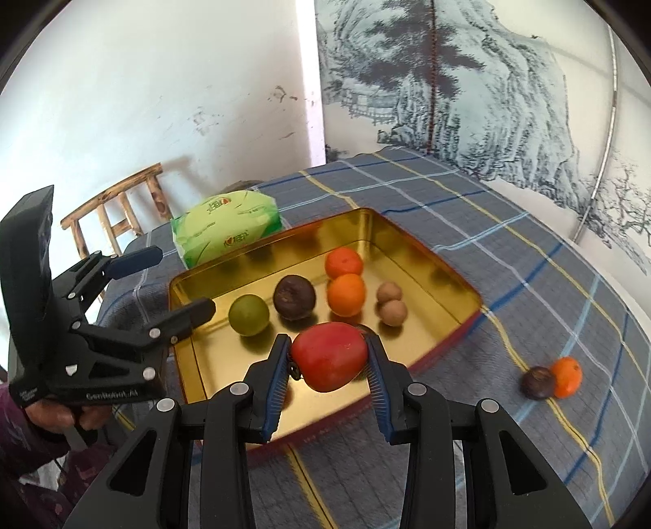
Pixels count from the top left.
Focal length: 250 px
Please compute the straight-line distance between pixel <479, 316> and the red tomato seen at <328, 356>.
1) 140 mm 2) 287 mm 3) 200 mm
3)
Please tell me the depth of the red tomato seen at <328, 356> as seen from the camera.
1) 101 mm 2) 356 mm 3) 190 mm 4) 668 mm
1)
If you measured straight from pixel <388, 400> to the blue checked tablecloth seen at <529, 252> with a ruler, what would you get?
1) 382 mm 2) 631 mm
1)
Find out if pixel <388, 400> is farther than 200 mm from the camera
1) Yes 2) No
2)
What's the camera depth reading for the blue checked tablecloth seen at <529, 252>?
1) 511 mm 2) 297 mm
2)
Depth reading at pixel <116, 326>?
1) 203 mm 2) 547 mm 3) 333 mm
1)
